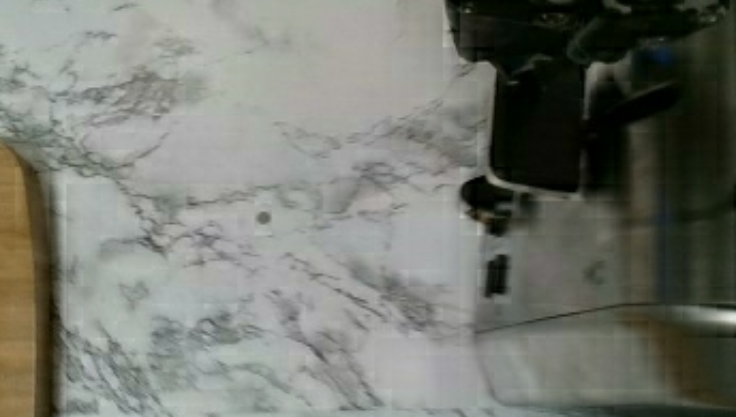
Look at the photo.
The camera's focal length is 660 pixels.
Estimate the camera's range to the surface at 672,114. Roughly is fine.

160 mm

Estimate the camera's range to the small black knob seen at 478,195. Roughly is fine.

261 mm

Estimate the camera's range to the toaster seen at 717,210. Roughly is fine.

148 mm

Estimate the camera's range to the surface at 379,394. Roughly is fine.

301 mm

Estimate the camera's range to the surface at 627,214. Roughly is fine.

166 mm

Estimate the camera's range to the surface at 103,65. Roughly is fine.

328 mm

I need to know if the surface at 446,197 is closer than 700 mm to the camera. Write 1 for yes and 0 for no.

1

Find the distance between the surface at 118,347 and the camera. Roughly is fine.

296 mm

